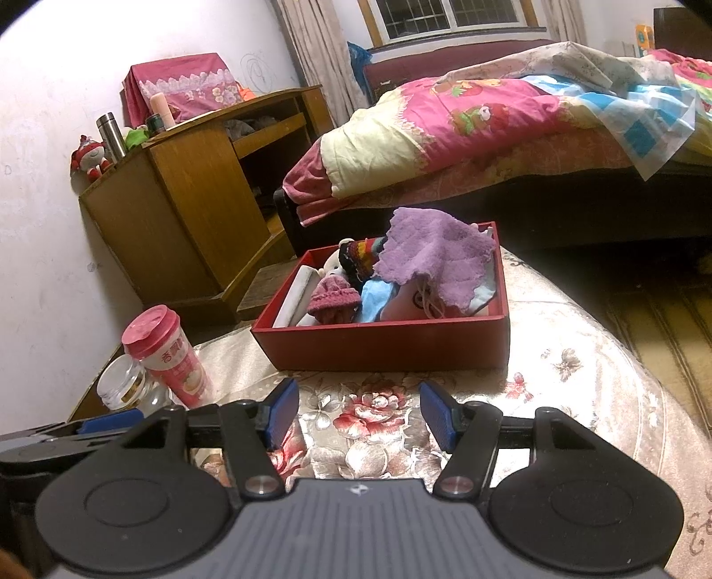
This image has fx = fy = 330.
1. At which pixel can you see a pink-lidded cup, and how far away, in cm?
column 162, row 352, 32.4 cm
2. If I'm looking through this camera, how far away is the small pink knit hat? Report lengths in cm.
35.4 cm
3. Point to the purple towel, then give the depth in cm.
column 434, row 256, 30.8 cm
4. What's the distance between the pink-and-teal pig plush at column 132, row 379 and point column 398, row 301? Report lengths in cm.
Pink-and-teal pig plush not found
